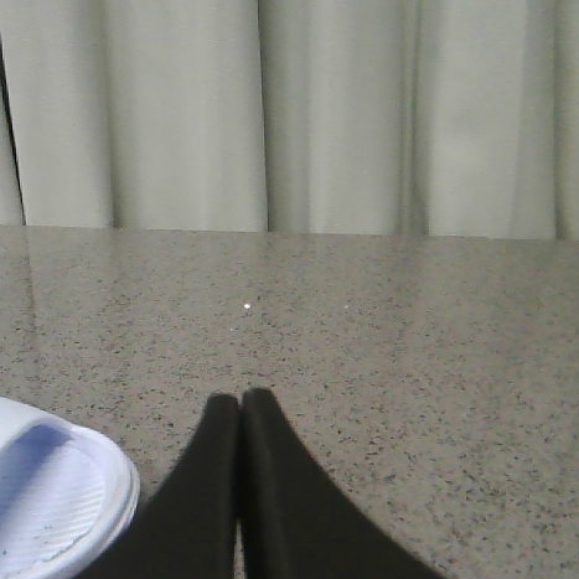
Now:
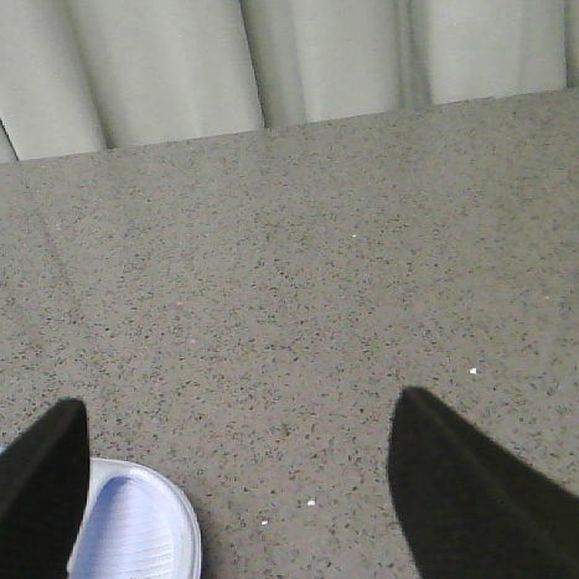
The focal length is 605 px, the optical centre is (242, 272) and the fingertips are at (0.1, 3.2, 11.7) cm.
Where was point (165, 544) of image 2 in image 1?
[95, 501]
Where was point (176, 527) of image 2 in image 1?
[110, 487]
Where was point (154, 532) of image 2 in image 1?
[86, 488]
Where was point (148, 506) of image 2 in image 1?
[85, 465]
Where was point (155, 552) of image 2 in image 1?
[81, 503]
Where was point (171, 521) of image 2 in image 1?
[107, 482]
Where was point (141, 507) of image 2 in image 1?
[78, 466]
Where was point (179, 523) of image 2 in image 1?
[113, 484]
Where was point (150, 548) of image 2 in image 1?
[77, 500]
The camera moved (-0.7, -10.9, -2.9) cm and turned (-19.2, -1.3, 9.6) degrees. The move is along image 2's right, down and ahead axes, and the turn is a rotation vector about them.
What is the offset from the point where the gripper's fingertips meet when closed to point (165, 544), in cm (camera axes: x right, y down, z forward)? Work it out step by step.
Match in image 1: (95, 501)
Lens distortion: small
Without the rotation = (95, 501) rotated by (19.2, 1.3, -9.6) degrees = (140, 307)
Disparity in y = 307 − 544 = -237 px
Pixels from centre = 307 − 272 = 35 px
Depth = (focal length × move down − pixels from centre × move ahead) / disparity = (605 × (-10.9) − 35 × (-2.9)) / (-237) = (-6594.5 − (-101.5)) / (-237) = -6493 / (-237) = 27.4 cm
Right of the camera = (x − centre x) × depth / focal length = (165 − 242) × 27.4 / 605 = -3.5 cm
Down from the camera = (y − centre y) × depth / focal length = (544 − 272) × 27.4 / 605 = 12.3 cm
Offset = (right, down, depth) − fingertips = (-3.5, 12.3, 27.4) − (0.1, 3.2, 11.7) = (-3.6, 9.1, 15.7) cm
Is that point where the fingertips would close? no
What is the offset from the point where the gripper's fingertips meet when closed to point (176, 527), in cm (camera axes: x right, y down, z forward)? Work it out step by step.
Match in image 1: (110, 487)
Lens distortion: small
Without the rotation = (110, 487) rotated by (19.2, 1.3, -9.6) degrees = (151, 293)
Disparity in y = 293 − 527 = -234 px
Pixels from centre = 293 − 272 = 21 px
Depth = (focal length × move down − pixels from centre × move ahead) / disparity = (605 × (-10.9) − 21 × (-2.9)) / (-234) = (-6594.5 − (-60.9)) / (-234) = -6533.6 / (-234) = 27.9 cm
Right of the camera = (x − centre x) × depth / focal length = (176 − 242) × 27.9 / 605 = -3.0 cm
Down from the camera = (y − centre y) × depth / focal length = (527 − 272) × 27.9 / 605 = 11.8 cm
Offset = (right, down, depth) − fingertips = (-3.0, 11.8, 27.9) − (0.1, 3.2, 11.7) = (-3.1, 8.6, 16.2) cm
Is that point where the fingertips would close? no
